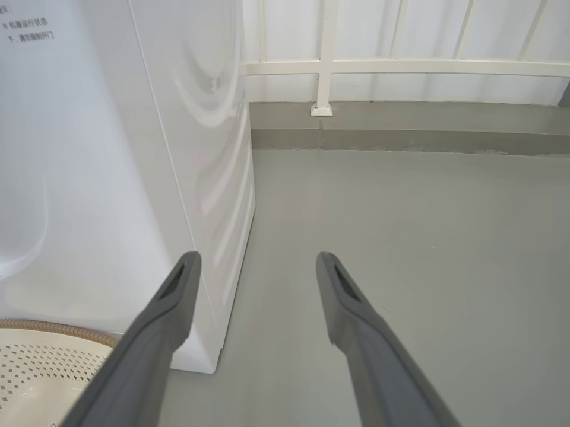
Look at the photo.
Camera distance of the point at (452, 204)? 83.9 centimeters
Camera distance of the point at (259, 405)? 42.2 centimeters
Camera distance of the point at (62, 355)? 38.4 centimeters
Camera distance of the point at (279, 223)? 76.6 centimeters
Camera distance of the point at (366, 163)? 101.5 centimeters
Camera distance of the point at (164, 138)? 23.9 centimeters
